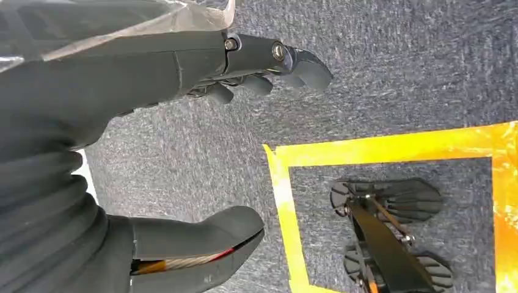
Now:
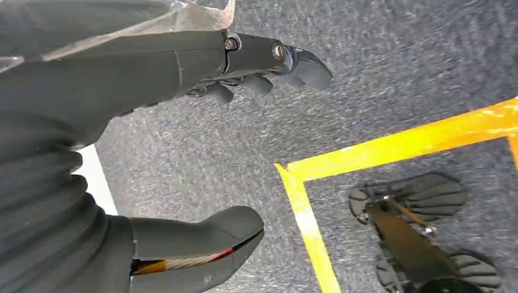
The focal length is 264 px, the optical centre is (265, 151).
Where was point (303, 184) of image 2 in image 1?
[288, 169]
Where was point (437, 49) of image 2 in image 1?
[447, 60]
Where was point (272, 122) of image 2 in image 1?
[266, 103]
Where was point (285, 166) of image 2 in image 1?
[273, 149]
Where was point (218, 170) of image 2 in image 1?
[203, 140]
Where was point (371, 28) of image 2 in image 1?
[387, 25]
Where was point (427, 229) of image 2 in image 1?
[407, 237]
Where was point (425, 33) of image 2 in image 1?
[439, 41]
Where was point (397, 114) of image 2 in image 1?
[394, 117]
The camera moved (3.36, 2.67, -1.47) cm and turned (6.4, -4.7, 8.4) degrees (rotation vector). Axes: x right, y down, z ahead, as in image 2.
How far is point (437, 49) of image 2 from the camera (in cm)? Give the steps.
In image 1: (447, 60)
Lens distortion: small
With the camera's turn undone = (447, 60) rotated by (-6.4, 4.7, -8.4) degrees = (459, 60)
Disparity in x = 459 - 437 = 22 px
Pixels from centre = 459 - 265 = 194 px
Depth = (focal length × move right - pixels from centre × move ahead) / disparity = (264 × 3.36 - 194 × (-1.47)) / 22 = (887.04 - (-285.18)) / 22 = 1172.22 / 22 = 53.3 cm
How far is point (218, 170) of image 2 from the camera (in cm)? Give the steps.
In image 1: (203, 140)
Lens distortion: small
With the camera's turn undone = (203, 140) rotated by (-6.4, 4.7, -8.4) degrees = (226, 177)
Disparity in x = 226 - 218 = 8 px, too small to triangulate
Depth ≈ 97.5 cm
